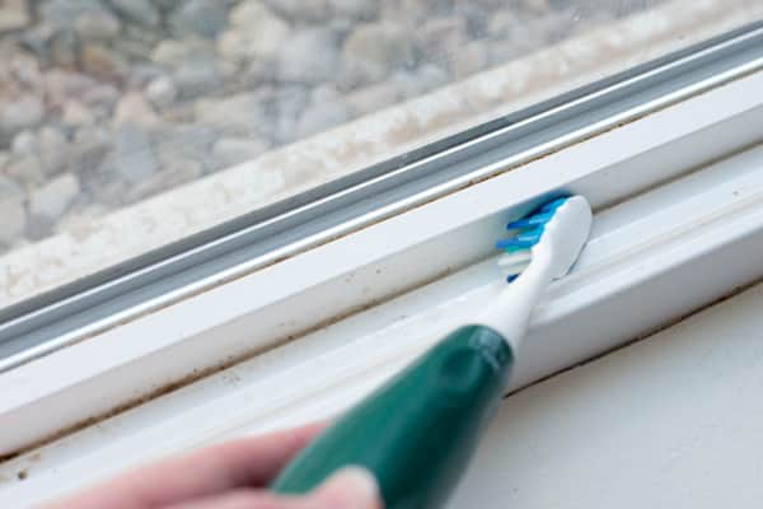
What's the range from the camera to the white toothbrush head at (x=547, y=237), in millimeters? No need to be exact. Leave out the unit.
370

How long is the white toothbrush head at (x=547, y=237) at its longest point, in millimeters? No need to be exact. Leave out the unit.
32

